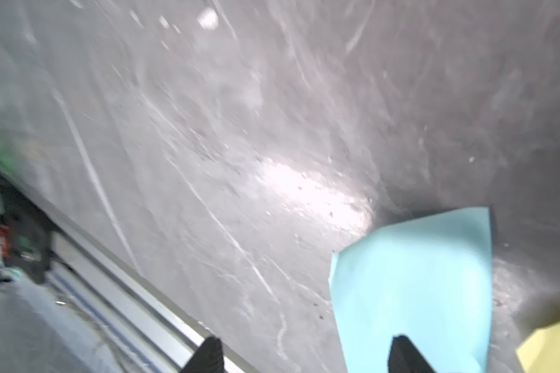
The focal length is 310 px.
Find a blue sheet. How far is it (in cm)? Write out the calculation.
Position in the image: (411, 278)
Endpoints: (331, 298), (491, 297)
Apparent size = √((491 - 331)² + (298 - 297)²) = 160 px
Physical size ≈ 6.9 cm
Distance from the camera = focal length · physical size / apparent size = 310 · 6.9 / 160 = 13.4 cm
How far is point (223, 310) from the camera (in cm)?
20.9
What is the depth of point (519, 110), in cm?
11.7
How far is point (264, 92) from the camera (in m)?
0.164
